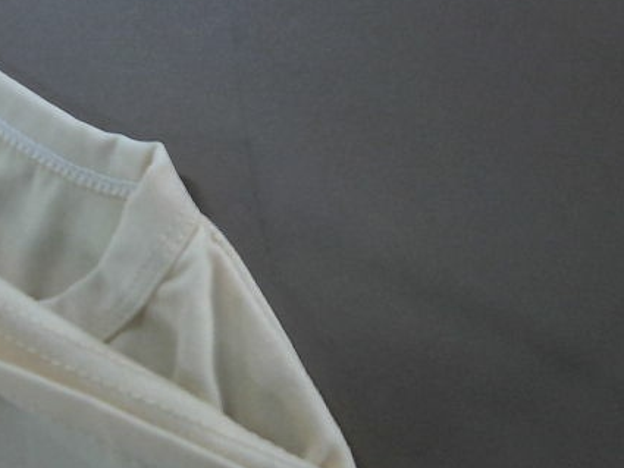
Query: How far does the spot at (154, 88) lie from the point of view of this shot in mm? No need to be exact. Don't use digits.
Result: One hundred eighty-seven millimetres.
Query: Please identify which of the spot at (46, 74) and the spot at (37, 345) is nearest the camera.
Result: The spot at (37, 345).
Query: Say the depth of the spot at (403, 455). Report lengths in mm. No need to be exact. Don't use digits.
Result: One hundred sixty-two millimetres.
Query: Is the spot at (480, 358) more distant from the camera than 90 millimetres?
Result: Yep.
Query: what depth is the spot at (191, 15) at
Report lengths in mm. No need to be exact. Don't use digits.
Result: One hundred eighty-nine millimetres.
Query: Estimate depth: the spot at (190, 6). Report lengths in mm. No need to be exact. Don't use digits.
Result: One hundred eighty-nine millimetres.
